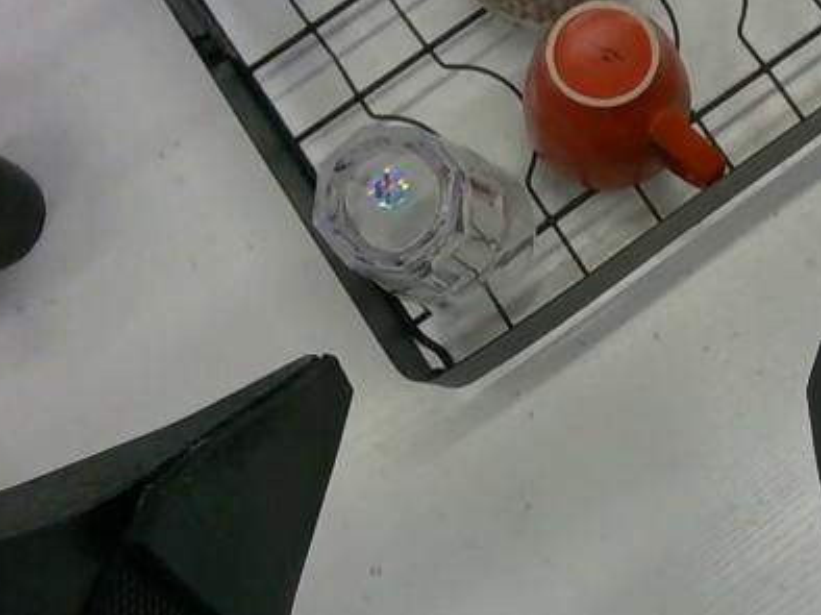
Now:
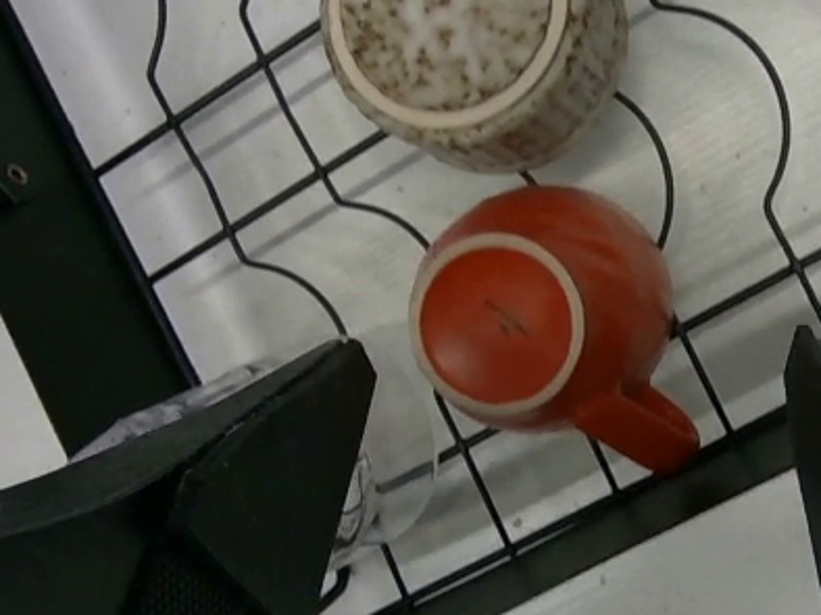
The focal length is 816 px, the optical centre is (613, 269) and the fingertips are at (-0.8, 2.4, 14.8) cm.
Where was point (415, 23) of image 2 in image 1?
out of view
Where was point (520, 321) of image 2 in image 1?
[615, 50]
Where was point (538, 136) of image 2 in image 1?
out of view
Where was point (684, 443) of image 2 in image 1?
[717, 157]
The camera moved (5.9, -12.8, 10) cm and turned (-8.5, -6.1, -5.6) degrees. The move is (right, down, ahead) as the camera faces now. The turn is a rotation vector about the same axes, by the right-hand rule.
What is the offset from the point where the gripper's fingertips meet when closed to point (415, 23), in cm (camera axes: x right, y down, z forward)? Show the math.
Match in image 1: out of view, so can't triangulate
Depth by eye ≈ 18.6 cm
Right of the camera = (x − centre x) × depth / focal length = (415 − 613) × 18.6 / 816 = -4.5 cm
Down from the camera = (y − centre y) × depth / focal length = (23 − 269) × 18.6 / 816 = -5.6 cm
From the fingertips = (right, down, depth) − fingertips = (-4.5, -5.6, 18.6) − (-0.8, 2.4, 14.8) = (-3.7, -8.0, 3.8) cm
Between the fingers? no
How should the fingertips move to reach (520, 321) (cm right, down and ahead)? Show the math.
Match in image 1: (615, 50)
Lens distortion: small
Without the rotation = (615, 50) rotated by (8.5, 6.1, 5.6) degrees = (734, -83)
Parallax in y = -83 − 321 = -404 px
Pixels from centre = -83 − 269 = -352 px
Depth = (focal length × move down − pixels from centre × move ahead) / parallax = (816 × (-12.8) − (-352) × 10) / (-404) = (-10444.8 − (-3520)) / (-404) = -6924.8 / (-404) = 17.1 cm
Right of the camera = (x − centre x) × depth / focal length = (520 − 613) × 17.1 / 816 = -1.9 cm
Down from the camera = (y − centre y) × depth / focal length = (321 − 269) × 17.1 / 816 = 1.1 cm
From the fingertips = (right, down, depth) − fingertips = (-1.9, 1.1, 17.1) − (-0.8, 2.4, 14.8) = (-1.1, -1.3, 2.3) cm
Between the fingers? no
